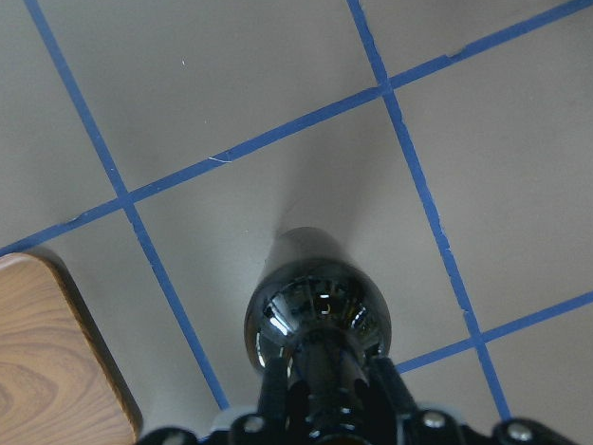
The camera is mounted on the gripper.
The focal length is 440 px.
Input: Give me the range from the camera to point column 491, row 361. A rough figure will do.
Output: Roughly 40 cm.
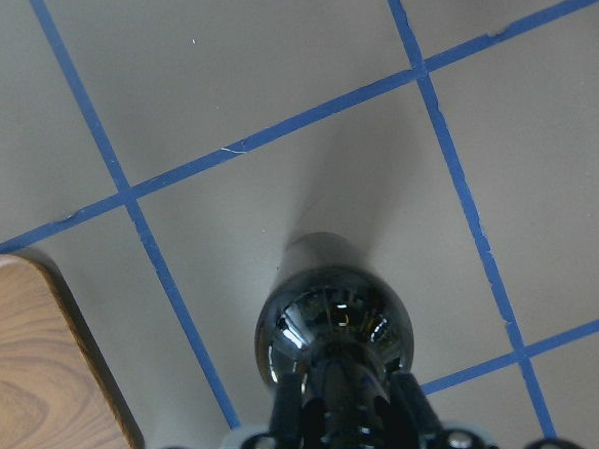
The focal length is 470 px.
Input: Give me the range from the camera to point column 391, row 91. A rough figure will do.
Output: Roughly 35 cm.
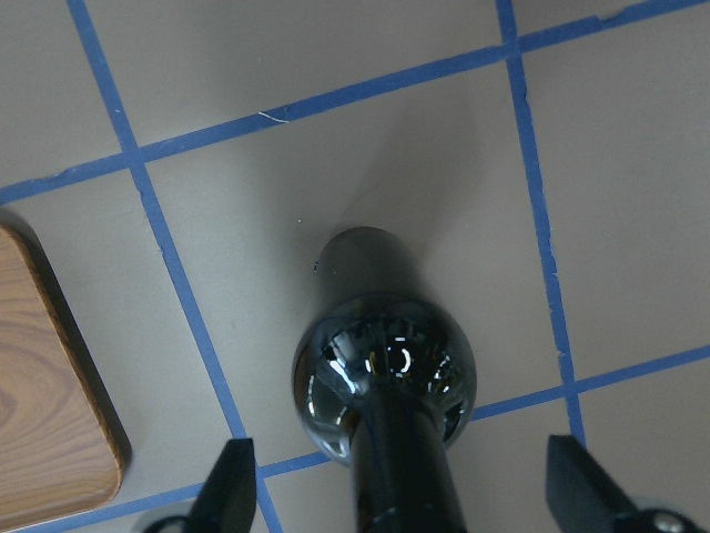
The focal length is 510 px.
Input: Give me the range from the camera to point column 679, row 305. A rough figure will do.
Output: Roughly 36 cm.
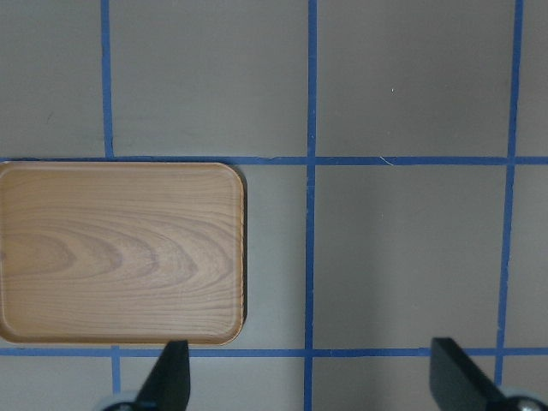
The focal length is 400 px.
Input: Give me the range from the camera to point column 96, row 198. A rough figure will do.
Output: Roughly 48 cm.
